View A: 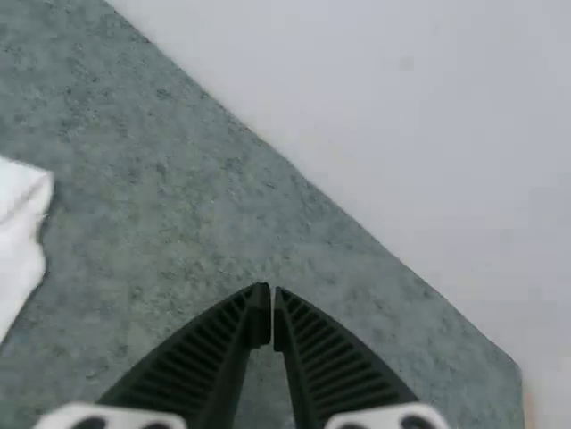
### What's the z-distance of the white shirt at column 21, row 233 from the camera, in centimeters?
Around 20.0 cm.

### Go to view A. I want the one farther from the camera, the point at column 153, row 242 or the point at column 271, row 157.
It would be the point at column 271, row 157.

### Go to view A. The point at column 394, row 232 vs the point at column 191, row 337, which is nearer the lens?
The closer one is the point at column 191, row 337.

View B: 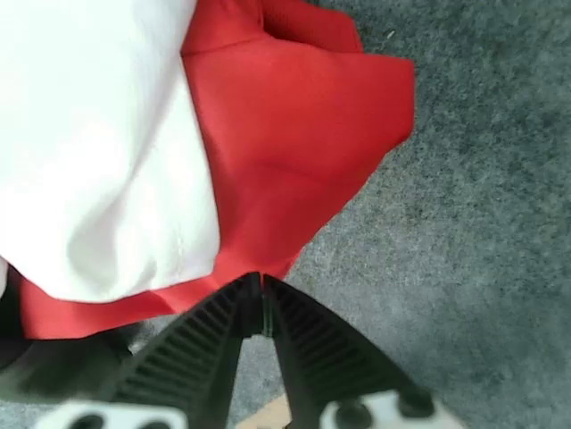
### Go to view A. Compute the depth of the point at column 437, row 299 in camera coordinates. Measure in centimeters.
Around 41.5 cm.

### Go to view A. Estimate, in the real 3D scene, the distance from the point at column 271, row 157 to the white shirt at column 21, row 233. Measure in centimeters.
They're about 19.1 cm apart.

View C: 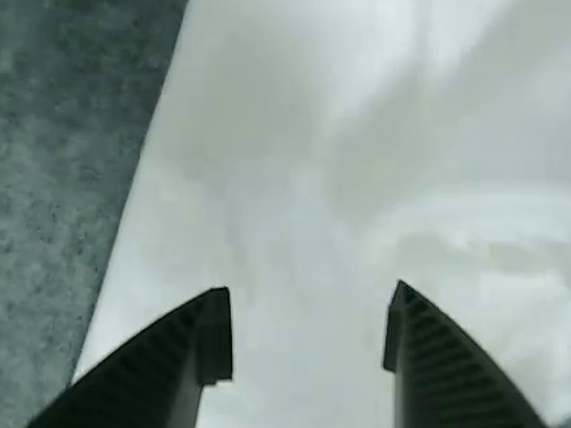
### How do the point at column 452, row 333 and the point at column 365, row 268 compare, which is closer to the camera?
It's the point at column 452, row 333.

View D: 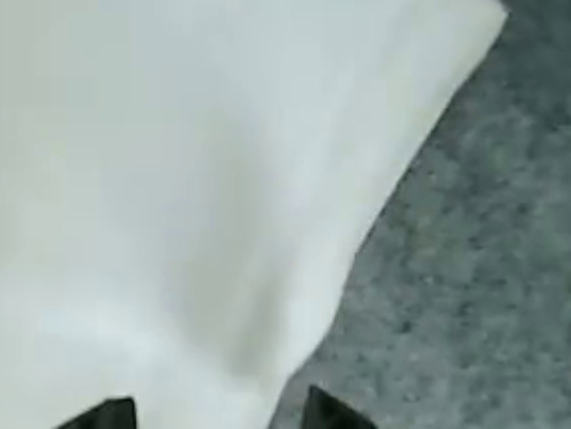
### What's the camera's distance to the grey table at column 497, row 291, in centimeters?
The grey table at column 497, row 291 sits about 15.4 cm away.

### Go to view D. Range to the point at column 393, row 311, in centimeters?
I'd estimate 15.4 cm.

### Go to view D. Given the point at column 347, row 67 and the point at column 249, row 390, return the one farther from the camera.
The point at column 249, row 390 is the more distant one.

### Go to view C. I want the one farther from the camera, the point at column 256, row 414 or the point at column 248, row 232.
Looks like the point at column 256, row 414.

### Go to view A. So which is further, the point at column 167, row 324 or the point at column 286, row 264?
That's the point at column 286, row 264.

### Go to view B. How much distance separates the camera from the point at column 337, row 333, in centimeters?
Roughly 9.8 cm.

